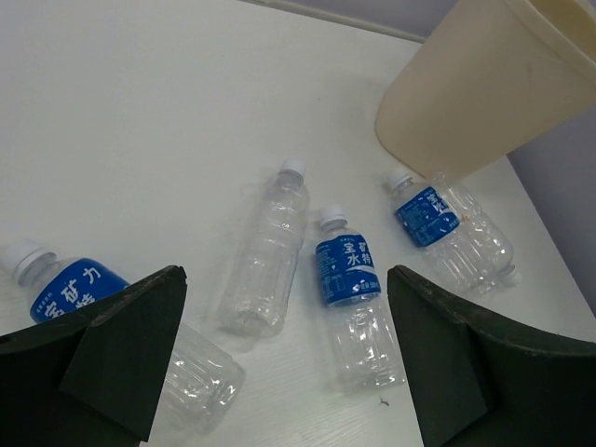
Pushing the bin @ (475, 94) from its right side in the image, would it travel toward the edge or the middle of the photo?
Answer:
The middle.
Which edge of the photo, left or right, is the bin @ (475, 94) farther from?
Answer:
Left.
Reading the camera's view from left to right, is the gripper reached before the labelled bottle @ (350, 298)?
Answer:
Yes.
